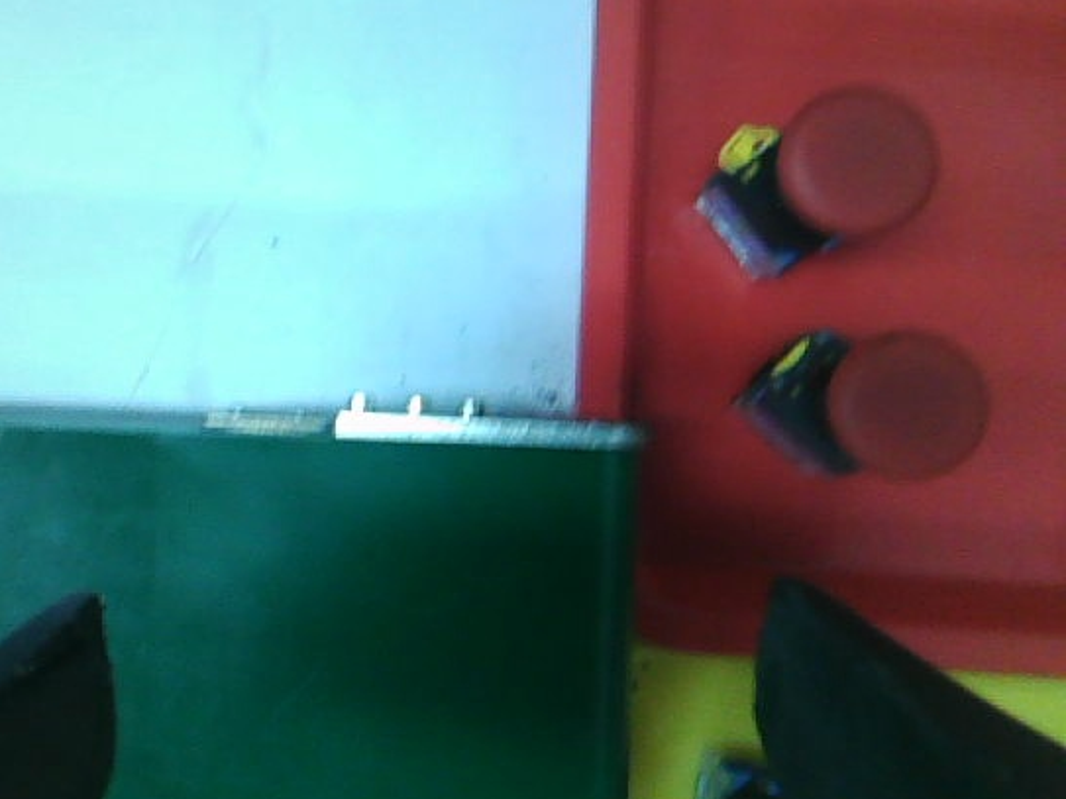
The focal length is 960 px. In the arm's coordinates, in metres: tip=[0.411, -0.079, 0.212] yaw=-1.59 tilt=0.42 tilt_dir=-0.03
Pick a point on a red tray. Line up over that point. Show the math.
Red tray: pixel (719, 38)
Going straight down, the gripper lands at: (450, 556)
Offset right in the image ≈ 0.090 m
Offset up in the image ≈ 0.157 m
Image right, in the arm's axes = (cos(yaw), sin(yaw)) = (cos(-1.59), sin(-1.59)) = (-0.019, -1.000)
Image up, in the arm's axes = (-sin(yaw), cos(yaw)) = (1.000, -0.019)
Move = offset right × image right + offset up × image up = 0.090 × (-0.019, -1.000) + 0.157 × (1.000, -0.019) = (0.155, -0.093) m
Goal = tip + move = (0.411, -0.079) + (0.155, -0.093) = (0.566, -0.172) m
Distance to move = √(0.155² + (-0.093)²) = 0.181 m
Lined up before moving (within 0.02 m)? 0.181 ≥ 0.02, so no
